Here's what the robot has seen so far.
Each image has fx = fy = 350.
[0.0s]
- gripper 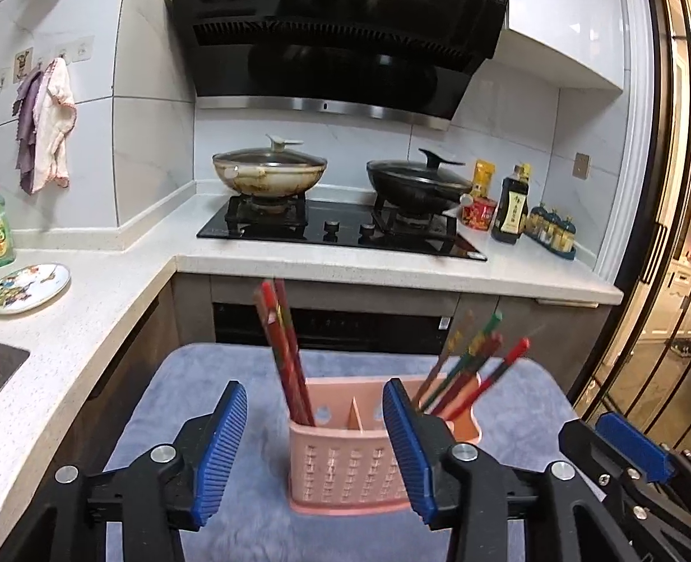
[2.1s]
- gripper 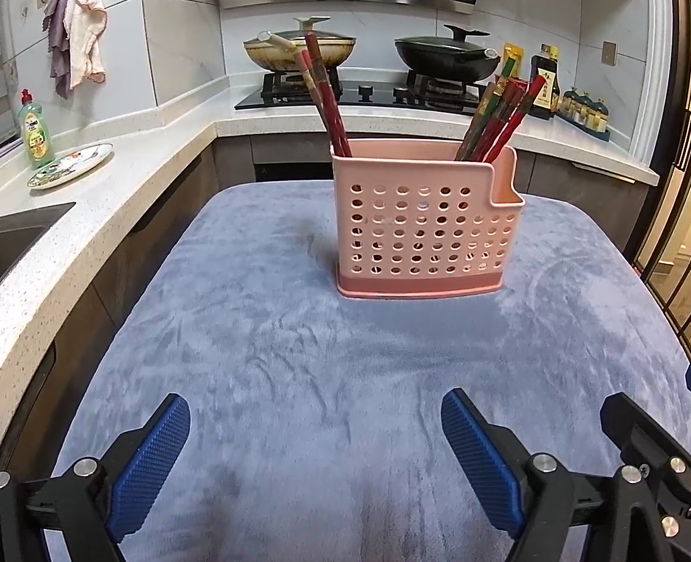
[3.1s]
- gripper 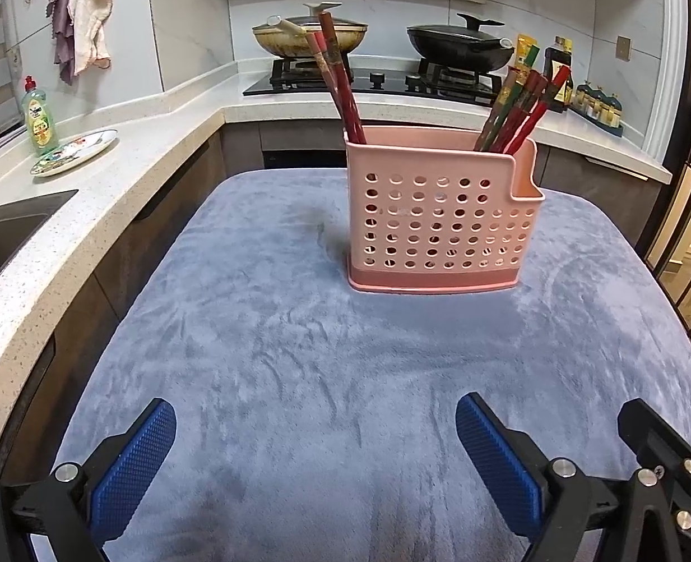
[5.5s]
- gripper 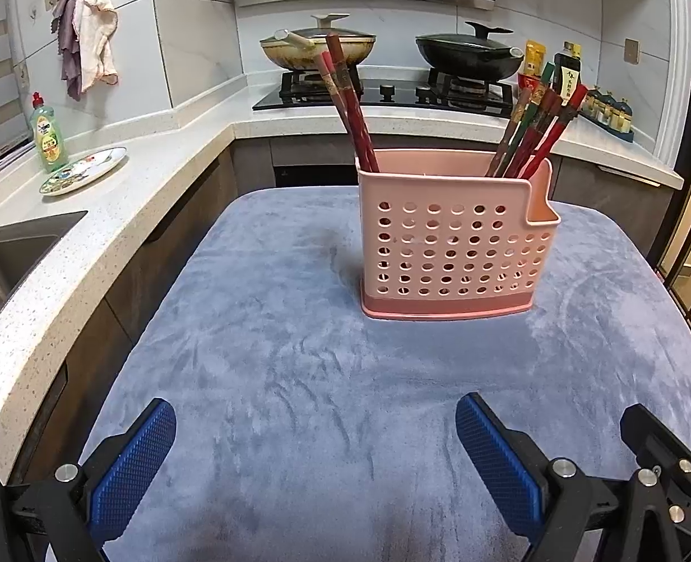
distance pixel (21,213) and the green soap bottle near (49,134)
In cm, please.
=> 27.2 centimetres.
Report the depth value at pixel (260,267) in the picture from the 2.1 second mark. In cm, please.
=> 39.0 centimetres.
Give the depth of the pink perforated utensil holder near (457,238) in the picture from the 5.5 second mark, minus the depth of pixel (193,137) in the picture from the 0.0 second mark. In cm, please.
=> -82.5 centimetres.
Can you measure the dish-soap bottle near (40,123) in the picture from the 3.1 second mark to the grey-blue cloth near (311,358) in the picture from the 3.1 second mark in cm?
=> 88.8 centimetres.
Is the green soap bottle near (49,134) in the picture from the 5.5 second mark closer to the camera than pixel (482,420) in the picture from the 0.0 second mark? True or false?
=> False.
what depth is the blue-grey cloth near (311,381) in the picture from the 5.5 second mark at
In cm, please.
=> 28.0 centimetres.
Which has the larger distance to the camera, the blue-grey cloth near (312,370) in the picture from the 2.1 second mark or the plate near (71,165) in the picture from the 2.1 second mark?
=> The plate.
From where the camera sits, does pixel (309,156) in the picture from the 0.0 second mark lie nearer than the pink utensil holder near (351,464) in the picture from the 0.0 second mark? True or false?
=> False.
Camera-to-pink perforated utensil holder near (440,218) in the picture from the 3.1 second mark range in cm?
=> 28.4 centimetres.
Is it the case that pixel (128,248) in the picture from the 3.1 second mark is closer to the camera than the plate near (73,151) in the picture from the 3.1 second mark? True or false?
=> True.
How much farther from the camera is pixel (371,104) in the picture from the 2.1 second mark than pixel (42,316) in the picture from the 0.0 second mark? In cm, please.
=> 36.7 centimetres.
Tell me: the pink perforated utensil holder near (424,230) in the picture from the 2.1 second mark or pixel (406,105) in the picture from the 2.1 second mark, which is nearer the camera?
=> The pink perforated utensil holder near (424,230) in the picture from the 2.1 second mark.
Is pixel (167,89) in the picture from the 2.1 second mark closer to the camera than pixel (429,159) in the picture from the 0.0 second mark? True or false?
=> True.
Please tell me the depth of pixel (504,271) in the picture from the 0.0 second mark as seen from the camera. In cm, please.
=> 85.3 centimetres.
